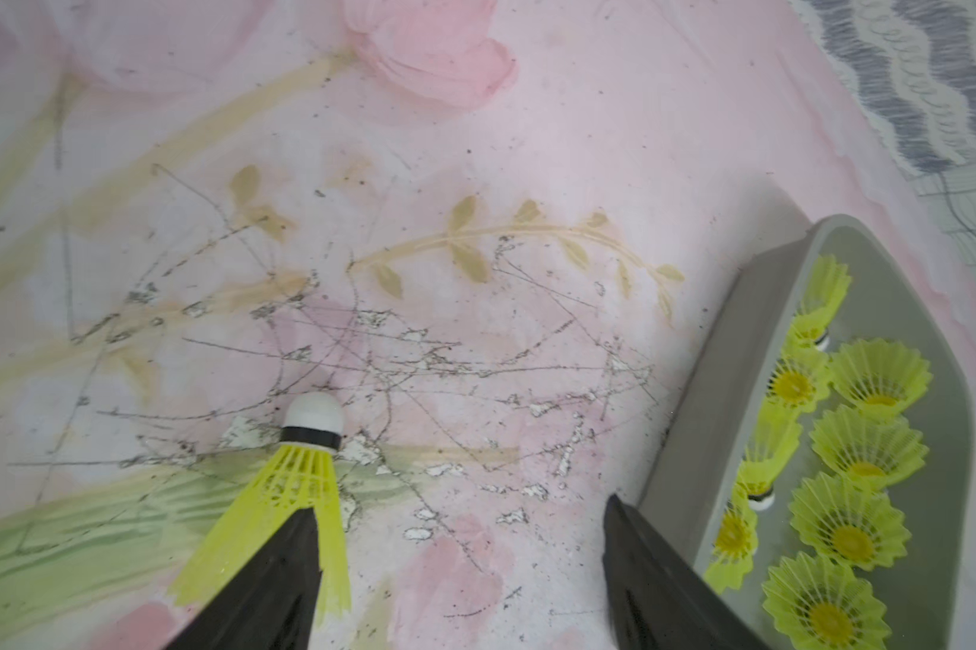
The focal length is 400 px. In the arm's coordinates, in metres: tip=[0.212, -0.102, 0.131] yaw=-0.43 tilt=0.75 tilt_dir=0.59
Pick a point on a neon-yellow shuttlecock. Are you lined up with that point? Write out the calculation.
Neon-yellow shuttlecock: at (877, 452)
Where the gripper would land if it went straight down: (358, 447)
Error right in the image ~ 0.405 m
Error up in the image ~ -0.029 m
Image right, in the arm's axes = (cos(yaw), sin(yaw)) = (cos(-0.43), sin(-0.43)) = (0.909, -0.417)
Image up, in the arm's axes = (-sin(yaw), cos(yaw)) = (0.417, 0.909)
Move = error right * image right + error up * image up = 0.405 * (0.909, -0.417) + (-0.029) * (0.417, 0.909) = (0.356, -0.195) m
New position = tip + move = (0.212, -0.102) + (0.356, -0.195) = (0.568, -0.297) m
Distance to move = sqrt(0.356**2 + (-0.195)**2) = 0.406 m
Lined up (within 0.02 m)? 0.406 >= 0.02, so no
